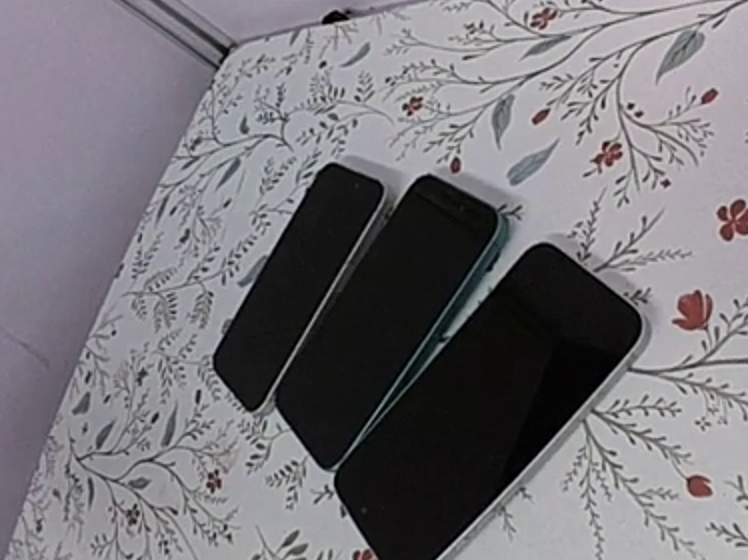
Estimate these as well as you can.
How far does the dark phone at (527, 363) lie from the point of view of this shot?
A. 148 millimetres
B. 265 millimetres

B

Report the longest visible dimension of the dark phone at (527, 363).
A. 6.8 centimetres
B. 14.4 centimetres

B

